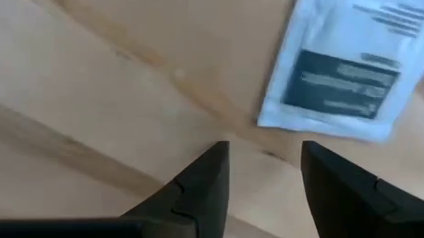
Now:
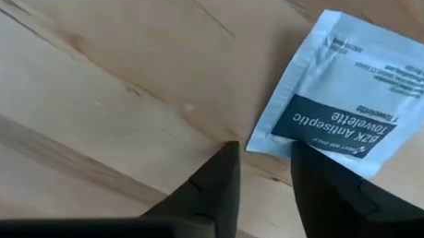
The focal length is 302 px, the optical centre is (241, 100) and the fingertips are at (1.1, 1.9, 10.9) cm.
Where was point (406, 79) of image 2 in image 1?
[402, 18]
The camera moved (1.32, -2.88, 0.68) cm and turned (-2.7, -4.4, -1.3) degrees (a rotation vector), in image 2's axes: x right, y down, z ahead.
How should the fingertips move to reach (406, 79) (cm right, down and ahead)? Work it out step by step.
Same point in image 1: (402, 18)
Lens distortion: small
Without the rotation = (402, 18) rotated by (2.7, 4.4, 1.3) degrees = (438, 2)
Parallax in y = 2 - 79 = -77 px
Pixels from centre = 2 - 100 = -98 px
Depth = (focal length × move down - pixels from centre × move ahead) / parallax = (302 × (-2.88) - (-98) × 0.68) / (-77) = (-869.76 - (-66.64)) / (-77) = -803.12 / (-77) = 10.4 cm
Right of the camera = (x - centre x) × depth / focal length = (406 - 241) × 10.4 / 302 = 5.7 cm
Down from the camera = (y - centre y) × depth / focal length = (79 - 100) × 10.4 / 302 = -0.7 cm
Offset = (right, down, depth) - fingertips = (5.7, -0.7, 10.4) - (1.1, 1.9, 10.9) = (4.6, -2.6, -0.5) cm
Would closing now pinch that exact spot? no
